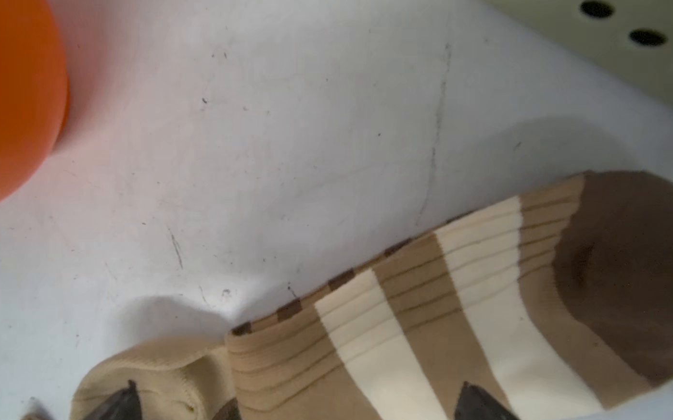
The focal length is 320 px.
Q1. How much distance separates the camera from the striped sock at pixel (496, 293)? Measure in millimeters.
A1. 117 mm

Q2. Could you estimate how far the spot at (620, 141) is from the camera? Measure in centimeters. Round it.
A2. 12 cm

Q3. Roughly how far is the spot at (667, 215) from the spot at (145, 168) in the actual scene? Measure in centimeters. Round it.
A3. 18 cm

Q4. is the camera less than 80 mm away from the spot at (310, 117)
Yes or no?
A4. No

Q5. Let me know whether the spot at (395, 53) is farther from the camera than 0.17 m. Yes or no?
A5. No

